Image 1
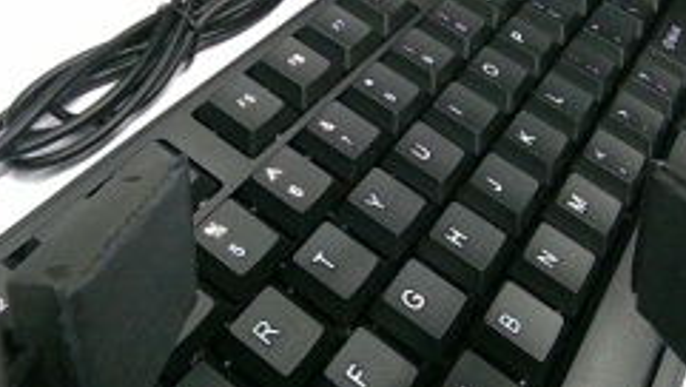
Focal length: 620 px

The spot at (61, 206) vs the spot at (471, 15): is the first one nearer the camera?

yes

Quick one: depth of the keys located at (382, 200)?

13.9 cm

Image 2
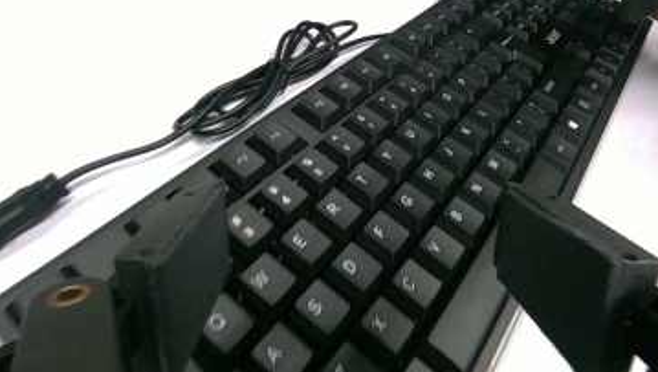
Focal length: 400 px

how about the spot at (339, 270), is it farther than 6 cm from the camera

yes

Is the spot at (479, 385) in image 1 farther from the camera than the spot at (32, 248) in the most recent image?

no

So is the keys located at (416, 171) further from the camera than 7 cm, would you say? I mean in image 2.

yes

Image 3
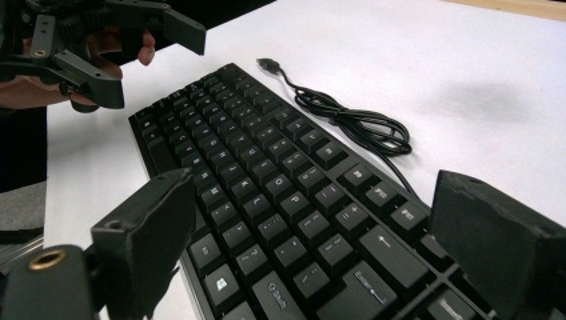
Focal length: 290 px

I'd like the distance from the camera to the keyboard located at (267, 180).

19.4 cm

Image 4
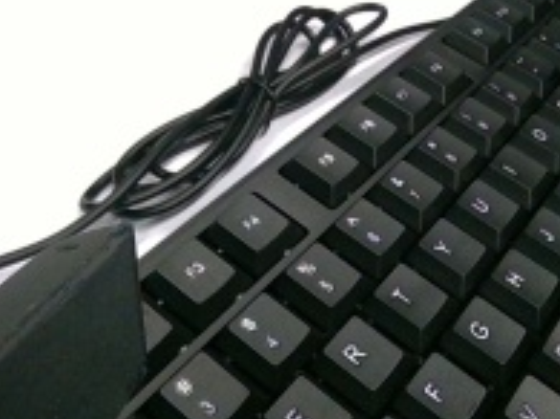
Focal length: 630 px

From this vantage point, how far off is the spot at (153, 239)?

17.8 cm

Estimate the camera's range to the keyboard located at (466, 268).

15.0 cm

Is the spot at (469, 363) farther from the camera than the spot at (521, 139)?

no

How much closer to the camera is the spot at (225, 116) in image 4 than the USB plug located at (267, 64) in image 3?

12.9 cm

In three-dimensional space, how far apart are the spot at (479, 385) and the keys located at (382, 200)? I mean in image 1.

4.3 cm

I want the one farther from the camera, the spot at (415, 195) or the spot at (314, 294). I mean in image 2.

the spot at (415, 195)

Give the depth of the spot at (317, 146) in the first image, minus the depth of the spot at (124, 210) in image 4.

-3.0 cm

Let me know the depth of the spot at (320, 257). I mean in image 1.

12.9 cm

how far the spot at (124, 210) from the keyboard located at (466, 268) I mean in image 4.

9.3 cm

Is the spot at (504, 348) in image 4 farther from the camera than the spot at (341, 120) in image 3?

no

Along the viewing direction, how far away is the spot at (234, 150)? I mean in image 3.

22.2 cm

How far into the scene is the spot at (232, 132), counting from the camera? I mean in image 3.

23.5 cm

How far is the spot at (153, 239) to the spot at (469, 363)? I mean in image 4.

9.1 cm

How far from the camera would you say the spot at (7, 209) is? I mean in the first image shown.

14.8 cm

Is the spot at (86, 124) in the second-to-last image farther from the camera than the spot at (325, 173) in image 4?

yes

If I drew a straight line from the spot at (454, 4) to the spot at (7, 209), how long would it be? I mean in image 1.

13.2 cm

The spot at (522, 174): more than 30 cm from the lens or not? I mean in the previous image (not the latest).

no

